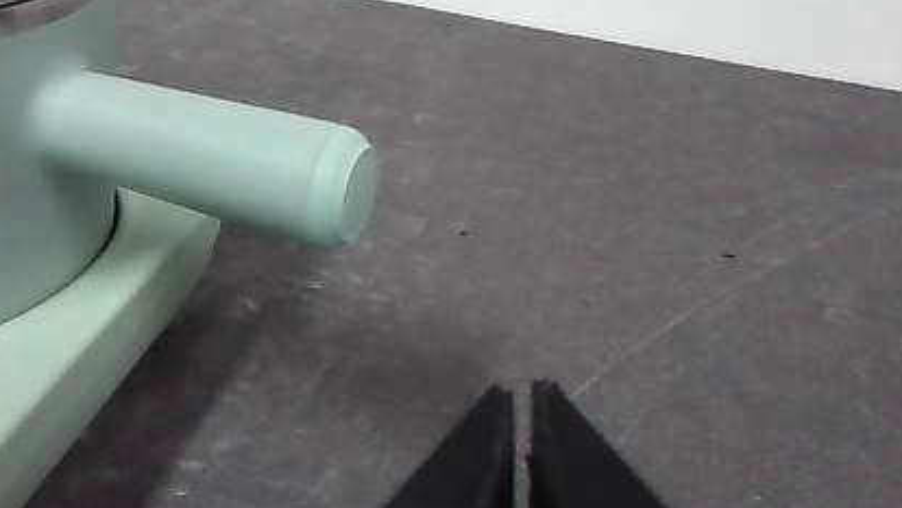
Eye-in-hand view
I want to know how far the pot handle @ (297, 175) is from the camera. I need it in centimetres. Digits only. 23.3
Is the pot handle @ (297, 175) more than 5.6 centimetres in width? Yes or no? No
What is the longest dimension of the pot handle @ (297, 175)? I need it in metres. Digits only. 0.086
